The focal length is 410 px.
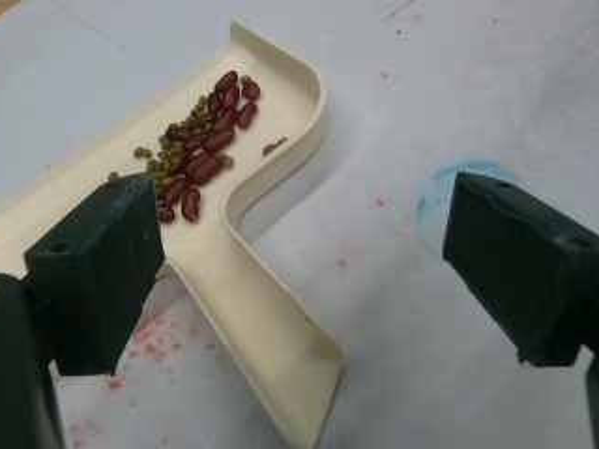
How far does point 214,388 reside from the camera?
0.137 m

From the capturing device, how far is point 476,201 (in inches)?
3.72

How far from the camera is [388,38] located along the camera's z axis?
20.7 cm

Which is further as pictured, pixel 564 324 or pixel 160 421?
pixel 160 421

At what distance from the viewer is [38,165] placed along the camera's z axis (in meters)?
0.216

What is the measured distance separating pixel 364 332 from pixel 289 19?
184 millimetres

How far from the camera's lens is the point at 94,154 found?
0.690ft

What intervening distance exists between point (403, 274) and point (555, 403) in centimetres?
5.6

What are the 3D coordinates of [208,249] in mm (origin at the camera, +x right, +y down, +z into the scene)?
(-37, 10, 165)

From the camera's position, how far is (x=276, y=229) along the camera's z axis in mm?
163

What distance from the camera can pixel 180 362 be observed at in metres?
0.144

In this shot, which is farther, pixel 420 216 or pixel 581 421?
pixel 420 216

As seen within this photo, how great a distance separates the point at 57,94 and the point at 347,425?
0.251 metres

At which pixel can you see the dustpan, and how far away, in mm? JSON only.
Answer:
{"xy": [210, 246], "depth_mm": 166}

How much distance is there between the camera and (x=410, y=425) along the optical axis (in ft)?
0.394

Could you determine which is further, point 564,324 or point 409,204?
point 409,204

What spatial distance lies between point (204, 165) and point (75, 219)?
10.5 cm

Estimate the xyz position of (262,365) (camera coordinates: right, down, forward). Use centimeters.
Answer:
(-1.2, 4.8, 13.7)
